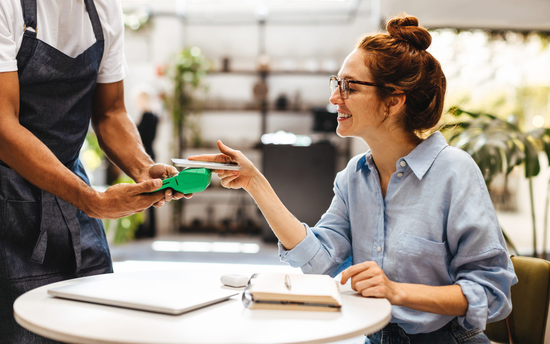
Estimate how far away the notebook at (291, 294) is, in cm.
93.9
